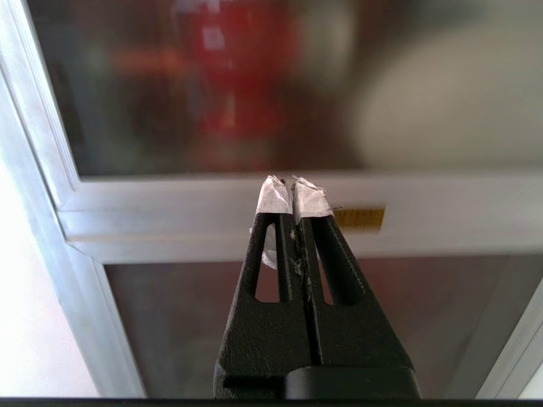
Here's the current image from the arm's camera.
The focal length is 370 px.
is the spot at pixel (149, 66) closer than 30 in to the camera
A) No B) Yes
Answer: B
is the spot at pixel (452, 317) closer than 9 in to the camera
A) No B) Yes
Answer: A
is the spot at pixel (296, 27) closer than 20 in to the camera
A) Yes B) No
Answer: A
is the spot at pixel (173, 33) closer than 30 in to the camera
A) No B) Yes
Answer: B
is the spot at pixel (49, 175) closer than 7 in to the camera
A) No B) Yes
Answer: A
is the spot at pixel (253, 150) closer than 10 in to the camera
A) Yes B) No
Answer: B
